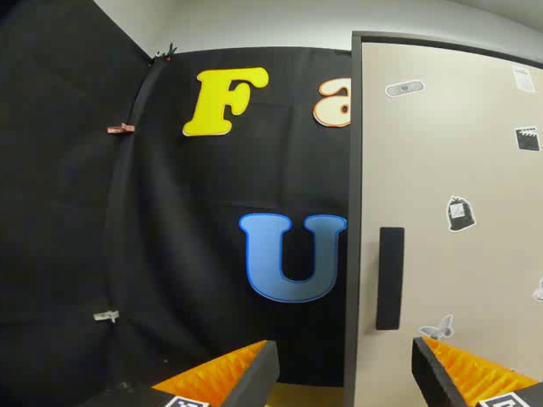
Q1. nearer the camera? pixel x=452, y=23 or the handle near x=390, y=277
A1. The handle near x=390, y=277 is closer.

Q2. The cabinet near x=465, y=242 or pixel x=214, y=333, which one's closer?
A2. The cabinet near x=465, y=242, it seems.

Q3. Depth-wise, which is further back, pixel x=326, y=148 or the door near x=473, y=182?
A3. The more distant is pixel x=326, y=148.

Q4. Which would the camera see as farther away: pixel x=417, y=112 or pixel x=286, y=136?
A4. I'd go with pixel x=286, y=136.

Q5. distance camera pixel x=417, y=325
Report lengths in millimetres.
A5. 296 mm or so.

